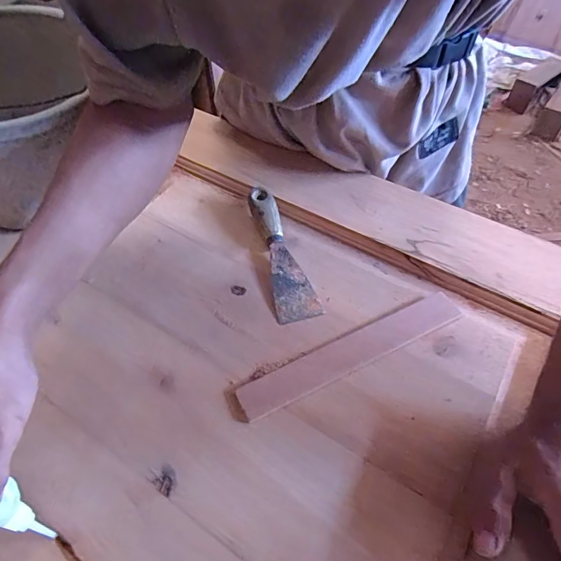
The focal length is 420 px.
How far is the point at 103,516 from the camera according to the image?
12.44 inches

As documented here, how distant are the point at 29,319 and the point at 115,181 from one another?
0.417 feet

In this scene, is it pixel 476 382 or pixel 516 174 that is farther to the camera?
pixel 516 174

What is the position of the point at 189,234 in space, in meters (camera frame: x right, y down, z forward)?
(-0.108, -0.055, 0.494)

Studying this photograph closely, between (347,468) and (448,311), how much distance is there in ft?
0.61

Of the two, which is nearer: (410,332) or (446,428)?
(446,428)

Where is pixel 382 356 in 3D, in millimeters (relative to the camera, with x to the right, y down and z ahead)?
(96, 71, 391)

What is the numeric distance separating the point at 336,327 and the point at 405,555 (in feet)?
0.63

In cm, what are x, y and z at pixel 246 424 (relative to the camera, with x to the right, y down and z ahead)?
(-2.9, 12.4, 35.6)

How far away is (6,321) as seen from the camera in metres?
0.28

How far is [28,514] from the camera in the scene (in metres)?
0.29

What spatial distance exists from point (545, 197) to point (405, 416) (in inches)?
72.66

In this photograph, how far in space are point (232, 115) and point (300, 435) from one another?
1.415 feet

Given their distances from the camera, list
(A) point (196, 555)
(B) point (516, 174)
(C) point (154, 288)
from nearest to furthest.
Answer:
(A) point (196, 555) → (C) point (154, 288) → (B) point (516, 174)

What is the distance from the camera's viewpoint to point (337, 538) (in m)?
0.31

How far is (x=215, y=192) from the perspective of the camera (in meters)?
0.54

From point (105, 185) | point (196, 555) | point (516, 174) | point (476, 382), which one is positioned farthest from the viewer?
point (516, 174)

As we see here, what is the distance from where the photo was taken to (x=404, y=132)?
47.9 centimetres

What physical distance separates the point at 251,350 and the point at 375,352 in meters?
0.12

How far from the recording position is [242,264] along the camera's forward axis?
0.46 metres

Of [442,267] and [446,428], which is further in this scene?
[442,267]

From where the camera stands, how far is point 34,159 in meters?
0.39

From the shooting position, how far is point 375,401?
369 mm
